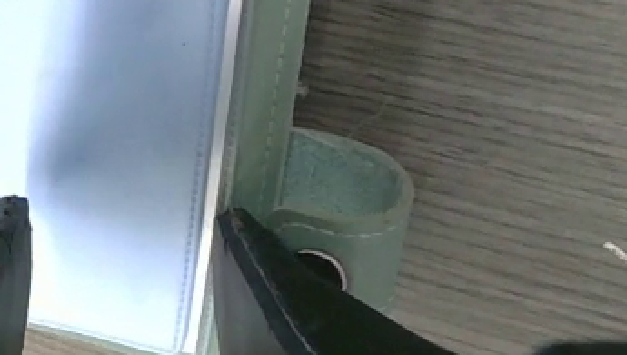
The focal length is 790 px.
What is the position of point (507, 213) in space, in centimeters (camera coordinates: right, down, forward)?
(3.2, 0.6, 14.6)

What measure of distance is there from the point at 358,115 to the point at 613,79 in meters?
0.04

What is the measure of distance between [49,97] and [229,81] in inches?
1.39

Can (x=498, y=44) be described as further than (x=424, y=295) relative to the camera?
No

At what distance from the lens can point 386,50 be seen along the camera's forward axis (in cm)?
13.6

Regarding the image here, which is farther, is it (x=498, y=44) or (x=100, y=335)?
(x=100, y=335)

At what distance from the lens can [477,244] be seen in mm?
150

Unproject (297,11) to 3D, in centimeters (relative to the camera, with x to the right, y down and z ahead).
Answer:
(-0.3, -2.7, 13.1)

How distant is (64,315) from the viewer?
0.543ft

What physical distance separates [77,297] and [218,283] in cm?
4.3

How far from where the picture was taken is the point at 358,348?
8.6 centimetres

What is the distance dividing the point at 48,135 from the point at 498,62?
81mm

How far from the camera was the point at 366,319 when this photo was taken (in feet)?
0.32

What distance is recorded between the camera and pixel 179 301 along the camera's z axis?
0.16 m

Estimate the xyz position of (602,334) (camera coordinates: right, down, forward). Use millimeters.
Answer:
(49, 27, 154)

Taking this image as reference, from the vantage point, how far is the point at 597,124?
0.14m

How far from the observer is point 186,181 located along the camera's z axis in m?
0.14

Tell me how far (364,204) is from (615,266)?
4.2 cm

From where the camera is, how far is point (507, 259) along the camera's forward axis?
0.492 ft

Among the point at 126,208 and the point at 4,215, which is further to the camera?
the point at 126,208
